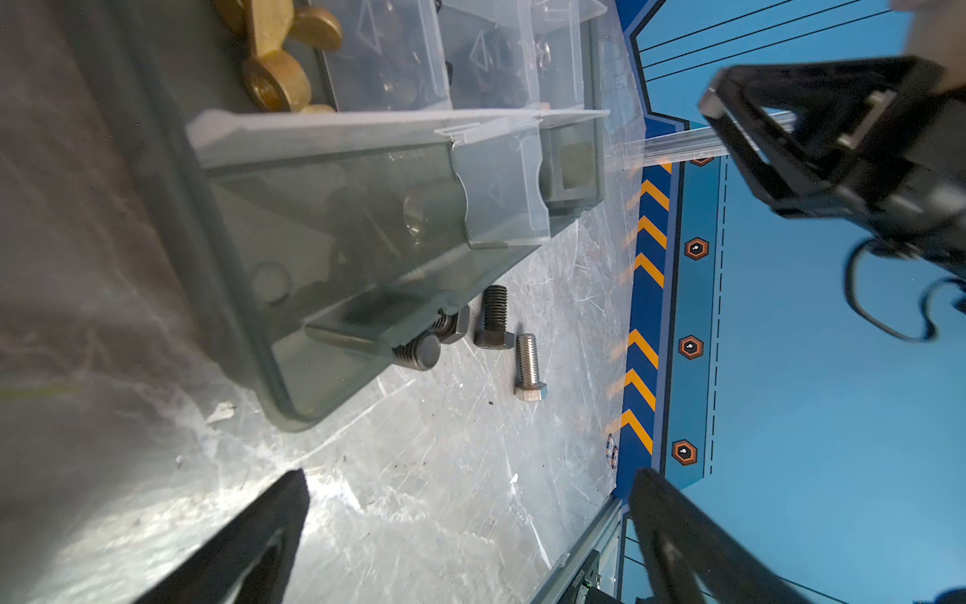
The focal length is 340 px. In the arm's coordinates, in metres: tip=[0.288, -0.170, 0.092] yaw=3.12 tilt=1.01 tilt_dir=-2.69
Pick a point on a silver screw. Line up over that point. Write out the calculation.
Silver screw: at (531, 388)
Where the gripper would land: (307, 421)
Gap right in the picture ≈ 0.178 m
Gap up in the picture ≈ -0.031 m, ignoring height (the point only appears above the landing spot because of the viewpoint)
Picture right, in the arm's axes = (cos(yaw), sin(yaw)) = (cos(3.12), sin(3.12)) = (-1.000, 0.022)
Picture up, in the arm's axes = (-sin(yaw), cos(yaw)) = (-0.022, -1.000)
Move = gap right * picture right + gap up * picture up = 0.178 * (-1.000, 0.022) + (-0.031) * (-0.022, -1.000) = (-0.177, 0.035) m
Goal = tip + move = (0.288, -0.170) + (-0.177, 0.035) = (0.111, -0.135) m
Length of the move = sqrt((-0.177)^2 + 0.035^2) = 0.180 m
Lined up before moving (within 0.02 m)? 0.180 >= 0.02, so no
